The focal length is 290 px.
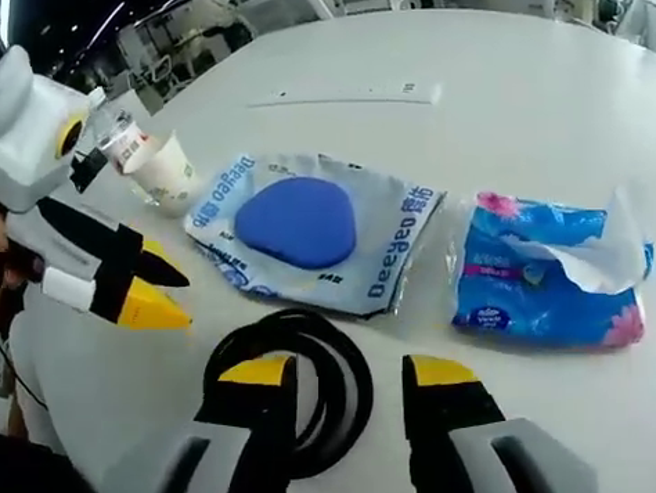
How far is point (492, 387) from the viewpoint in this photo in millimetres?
136

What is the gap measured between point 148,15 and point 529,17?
5.61 m

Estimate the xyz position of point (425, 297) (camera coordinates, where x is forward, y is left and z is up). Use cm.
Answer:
(18.1, -6.2, -3.3)

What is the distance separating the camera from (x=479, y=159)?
0.23m

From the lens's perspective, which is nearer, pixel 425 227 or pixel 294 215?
pixel 425 227

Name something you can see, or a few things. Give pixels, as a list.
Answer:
- table (595,97)

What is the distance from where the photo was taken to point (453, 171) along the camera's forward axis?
0.23 metres

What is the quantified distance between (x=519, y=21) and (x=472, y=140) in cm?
57.4

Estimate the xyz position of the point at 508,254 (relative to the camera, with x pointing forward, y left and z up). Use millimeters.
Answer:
(150, -106, -6)

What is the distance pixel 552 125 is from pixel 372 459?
34.2 centimetres

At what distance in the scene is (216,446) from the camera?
0.181ft

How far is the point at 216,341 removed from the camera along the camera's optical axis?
20.8 centimetres

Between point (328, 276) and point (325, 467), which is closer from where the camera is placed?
point (325, 467)

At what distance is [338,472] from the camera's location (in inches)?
5.30

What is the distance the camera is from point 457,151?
24.4 centimetres

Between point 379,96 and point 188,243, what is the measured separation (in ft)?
0.95

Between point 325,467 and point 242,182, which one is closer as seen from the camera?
point 325,467

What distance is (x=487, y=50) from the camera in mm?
357
